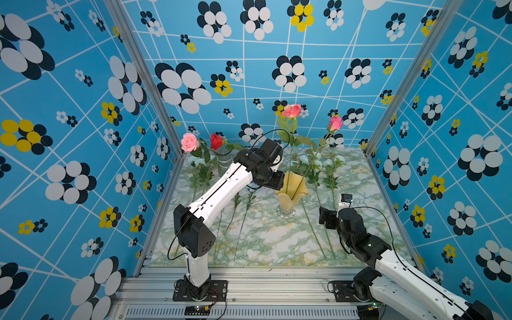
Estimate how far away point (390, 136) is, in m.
1.060
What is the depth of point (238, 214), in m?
0.960
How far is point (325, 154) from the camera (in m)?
1.215
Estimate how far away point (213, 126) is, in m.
1.131
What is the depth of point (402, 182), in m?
0.975
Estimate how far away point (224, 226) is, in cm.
91.9
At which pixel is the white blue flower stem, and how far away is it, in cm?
(302, 201), 100.1 cm
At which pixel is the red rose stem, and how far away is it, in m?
(217, 142), 0.852 m
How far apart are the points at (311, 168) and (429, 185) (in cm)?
50.6
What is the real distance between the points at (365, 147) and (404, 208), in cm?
44.8
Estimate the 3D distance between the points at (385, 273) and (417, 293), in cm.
7.7
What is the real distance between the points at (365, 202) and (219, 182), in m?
0.818
